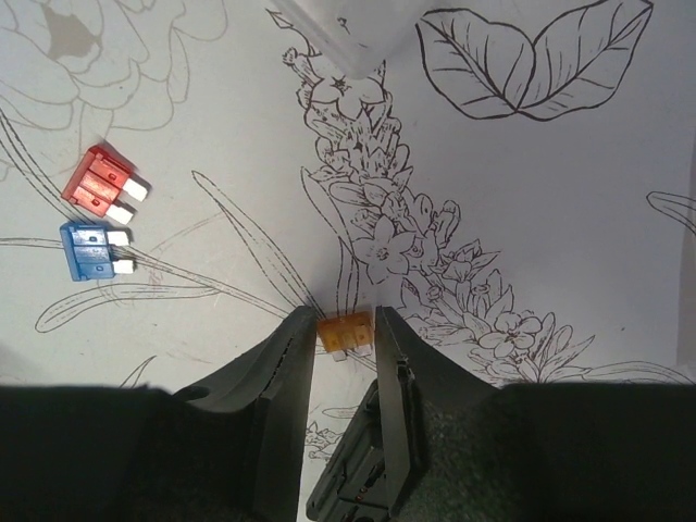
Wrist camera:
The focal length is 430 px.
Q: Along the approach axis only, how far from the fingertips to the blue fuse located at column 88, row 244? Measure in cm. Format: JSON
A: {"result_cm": 0.8}
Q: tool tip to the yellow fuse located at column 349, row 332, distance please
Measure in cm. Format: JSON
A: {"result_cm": 0.9}
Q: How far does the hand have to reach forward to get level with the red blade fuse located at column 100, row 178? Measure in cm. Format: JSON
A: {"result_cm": 1.7}
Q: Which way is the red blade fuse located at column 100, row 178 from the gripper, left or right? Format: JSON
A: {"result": "left"}
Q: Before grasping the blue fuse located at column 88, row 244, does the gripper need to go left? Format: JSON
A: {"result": true}
